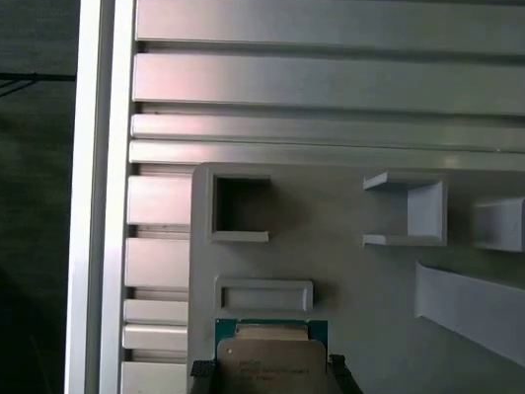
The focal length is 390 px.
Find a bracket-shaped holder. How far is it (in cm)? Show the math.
Pixel: (510, 224)
Endpoints: (517, 197), (522, 251)
Size in the image = √((522 - 517)² + (251 - 197)²) = 54 px
Actual size ≈ 2.9 cm
Depth = focal length · actual size / size in the image = 390 · 2.9 / 54 = 20.9 cm
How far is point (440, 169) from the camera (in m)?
0.245
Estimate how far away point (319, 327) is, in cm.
16.2
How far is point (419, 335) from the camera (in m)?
0.242
